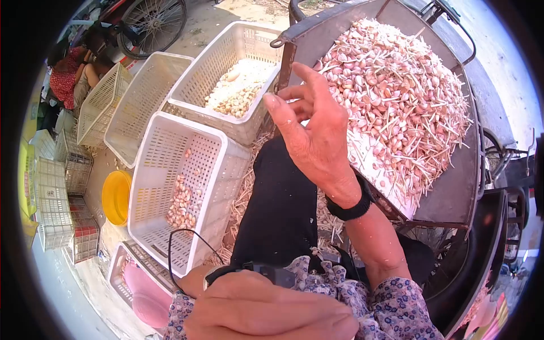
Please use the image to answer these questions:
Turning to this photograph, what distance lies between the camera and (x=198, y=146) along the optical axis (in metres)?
0.765

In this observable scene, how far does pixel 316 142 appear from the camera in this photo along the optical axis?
0.150 metres

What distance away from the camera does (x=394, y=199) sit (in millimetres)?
472

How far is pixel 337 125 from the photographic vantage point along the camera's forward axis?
143mm

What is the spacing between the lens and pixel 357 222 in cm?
19.7

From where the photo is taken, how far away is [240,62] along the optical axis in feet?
2.714

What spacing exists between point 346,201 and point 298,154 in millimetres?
73

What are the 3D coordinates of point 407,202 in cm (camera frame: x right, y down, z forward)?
(41.8, 8.2, 47.5)

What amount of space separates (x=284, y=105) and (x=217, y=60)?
2.493 feet

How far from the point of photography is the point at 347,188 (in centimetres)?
17.2

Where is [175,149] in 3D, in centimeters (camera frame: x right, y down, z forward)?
(-50.2, -13.5, 68.5)

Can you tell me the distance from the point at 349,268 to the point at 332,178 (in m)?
0.353

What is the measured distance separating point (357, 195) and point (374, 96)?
37.9cm

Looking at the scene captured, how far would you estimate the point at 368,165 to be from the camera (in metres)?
0.466

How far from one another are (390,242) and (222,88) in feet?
2.874

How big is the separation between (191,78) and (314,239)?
0.733 m

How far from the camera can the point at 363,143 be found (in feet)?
1.539

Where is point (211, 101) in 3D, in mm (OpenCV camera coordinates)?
(-357, -378, 742)
